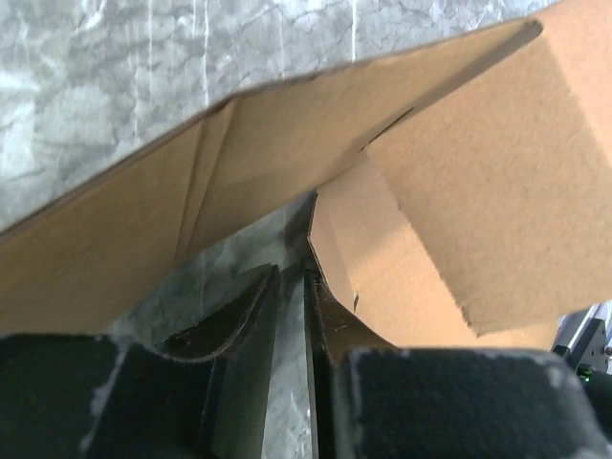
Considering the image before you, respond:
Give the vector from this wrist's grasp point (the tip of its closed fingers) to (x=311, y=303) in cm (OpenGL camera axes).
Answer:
(0.8, -0.3, 4.2)

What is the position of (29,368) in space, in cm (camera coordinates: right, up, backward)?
(-2.4, -1.2, -3.2)

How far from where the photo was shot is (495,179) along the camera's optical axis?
3.20 inches

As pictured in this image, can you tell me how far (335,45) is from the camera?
17.2 centimetres

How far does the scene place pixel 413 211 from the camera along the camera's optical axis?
0.302 ft

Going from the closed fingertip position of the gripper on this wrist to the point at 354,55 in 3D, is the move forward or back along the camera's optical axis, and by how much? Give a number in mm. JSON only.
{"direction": "forward", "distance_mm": 31}

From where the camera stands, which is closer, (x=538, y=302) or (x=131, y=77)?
(x=538, y=302)

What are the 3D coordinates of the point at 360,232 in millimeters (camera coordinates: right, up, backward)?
(27, 0, -180)

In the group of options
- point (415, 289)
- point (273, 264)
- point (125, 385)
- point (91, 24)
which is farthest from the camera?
point (415, 289)

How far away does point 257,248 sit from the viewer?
150mm

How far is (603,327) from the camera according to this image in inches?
16.60

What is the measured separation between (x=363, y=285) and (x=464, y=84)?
12.1 cm

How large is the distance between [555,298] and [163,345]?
0.275 feet

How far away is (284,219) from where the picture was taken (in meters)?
0.16

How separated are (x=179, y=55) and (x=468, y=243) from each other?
11.1 centimetres

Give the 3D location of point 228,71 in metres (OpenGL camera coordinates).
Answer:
(-0.029, 0.060, -0.140)

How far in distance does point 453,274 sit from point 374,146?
0.121 ft

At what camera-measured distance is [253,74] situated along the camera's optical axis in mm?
146

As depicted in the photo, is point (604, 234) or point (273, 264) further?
point (273, 264)

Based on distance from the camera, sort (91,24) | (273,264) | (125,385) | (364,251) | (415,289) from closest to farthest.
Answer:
(125,385), (91,24), (273,264), (364,251), (415,289)

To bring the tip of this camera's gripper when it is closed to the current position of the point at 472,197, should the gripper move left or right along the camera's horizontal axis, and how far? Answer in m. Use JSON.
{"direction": "right", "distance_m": 0.044}

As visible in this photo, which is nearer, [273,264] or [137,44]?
[137,44]

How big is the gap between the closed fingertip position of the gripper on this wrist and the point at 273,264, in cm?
1.0

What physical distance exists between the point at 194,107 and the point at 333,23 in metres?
0.08

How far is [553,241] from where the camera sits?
0.261 feet

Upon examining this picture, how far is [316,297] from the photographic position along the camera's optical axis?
10.7 centimetres

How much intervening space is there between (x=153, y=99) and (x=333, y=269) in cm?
9.8
